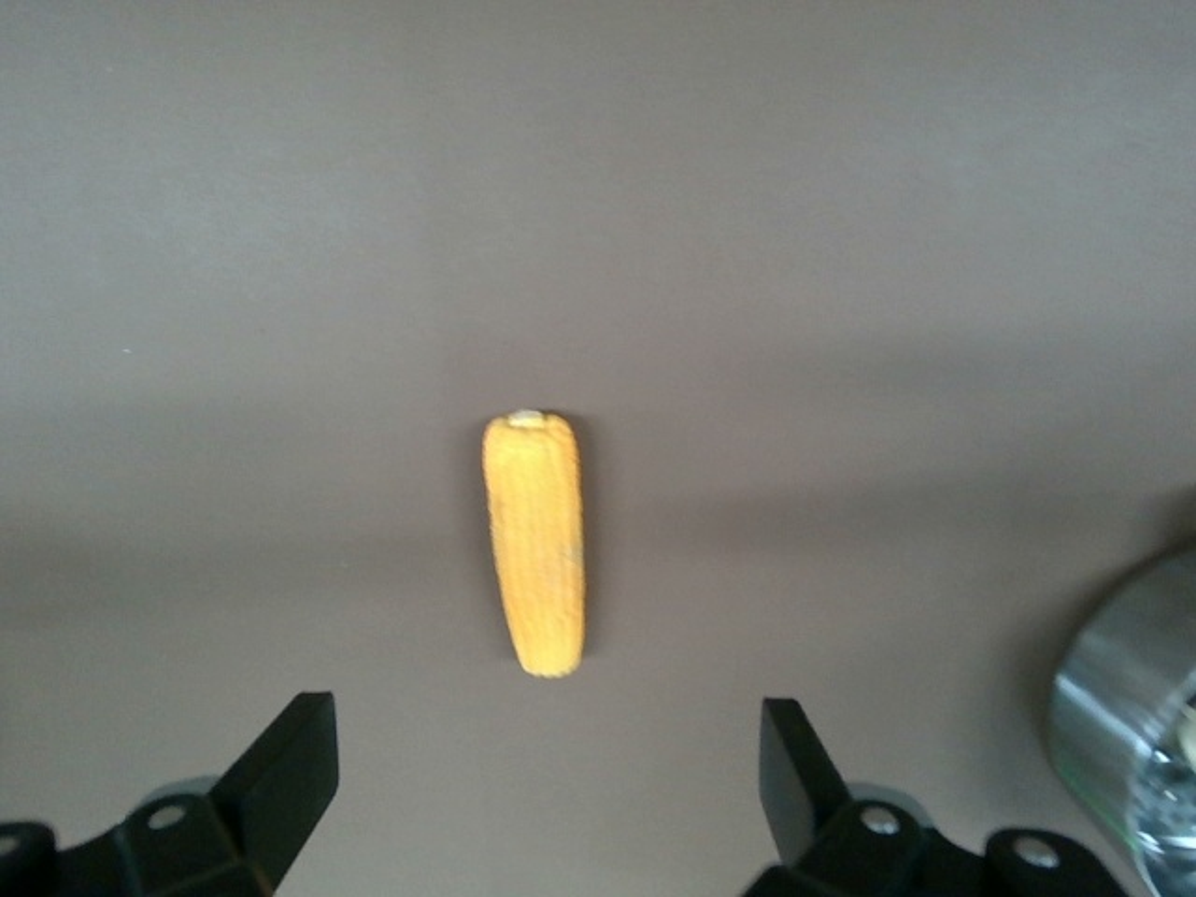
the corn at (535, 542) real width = 50 mm
